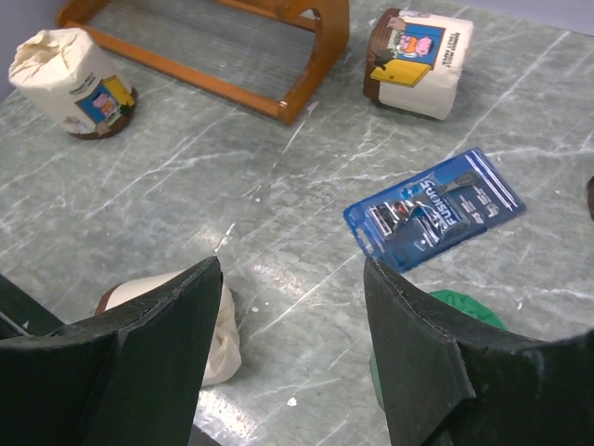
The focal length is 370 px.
Relative to the cream-wrapped roll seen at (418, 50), is steering to the right a move away from or toward it? -> toward
Moving sideways, through which edge could the cream-wrapped roll leave the frame only after the longer trip: left or right? -> left
With y measured upward from the image's bottom edge, which of the cream-wrapped roll or the blue packet seen at (452, 202) comes first when sorting by y ascending? -> the blue packet
